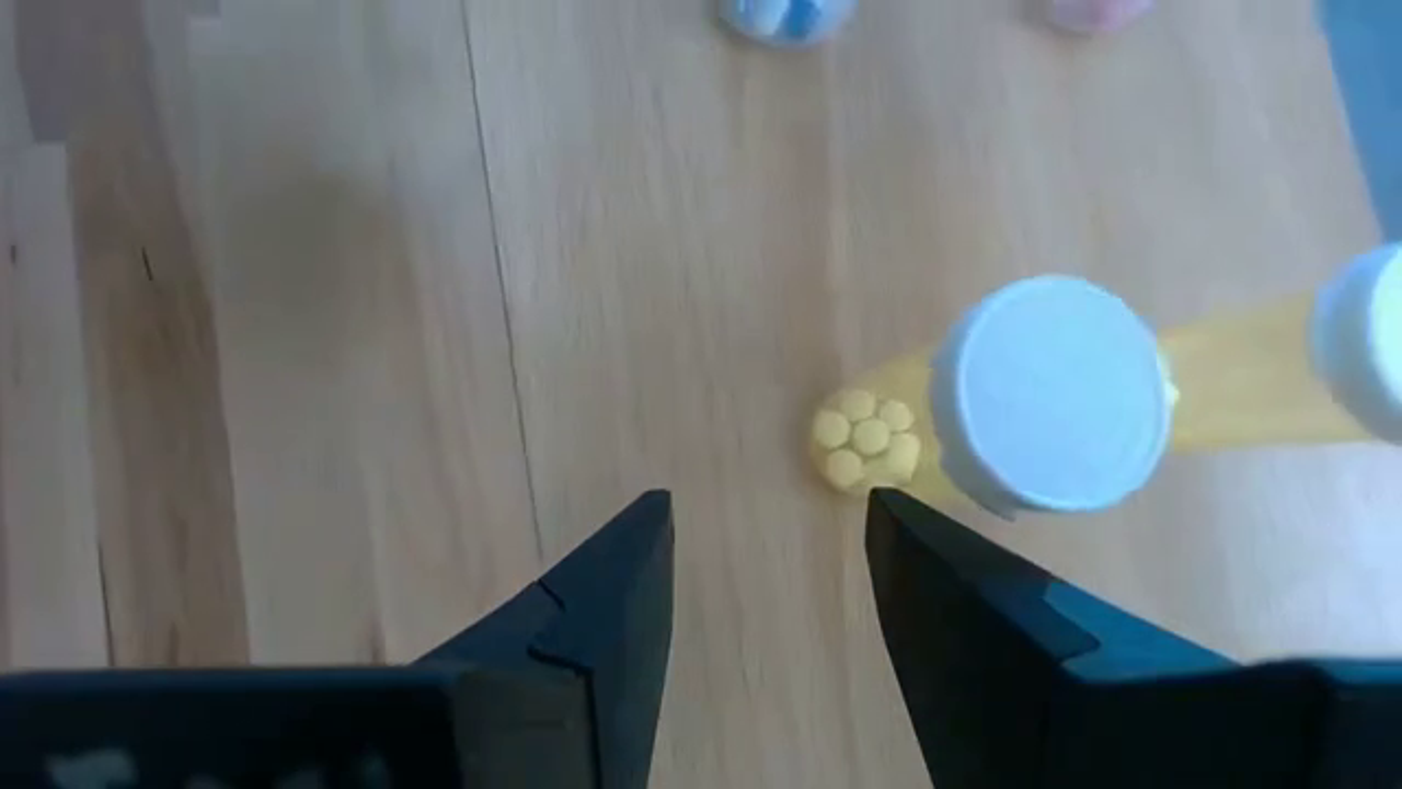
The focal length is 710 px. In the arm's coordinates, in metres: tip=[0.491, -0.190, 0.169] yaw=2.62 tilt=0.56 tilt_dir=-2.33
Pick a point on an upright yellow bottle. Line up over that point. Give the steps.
Upright yellow bottle: pixel (1052, 399)
Where the gripper would land: (756, 518)
Gap right in the image ≈ 0.022 m
Gap up in the image ≈ 0.012 m
Image right, in the arm's axes = (cos(yaw), sin(yaw)) = (cos(2.62), sin(2.62)) = (-0.867, 0.498)
Image up, in the arm's axes = (-sin(yaw), cos(yaw)) = (-0.498, -0.867)
Move = gap right × image right + gap up × image up = 0.022 × (-0.867, 0.498) + 0.012 × (-0.498, -0.867) = (-0.025, 0.001) m
Goal = tip + move = (0.491, -0.190) + (-0.025, 0.001) = (0.466, -0.189) m
Distance to move = √((-0.025)² + 0.001²) = 0.025 m
Lined up already (within 0.02 m)? 0.025 ≥ 0.02, so no
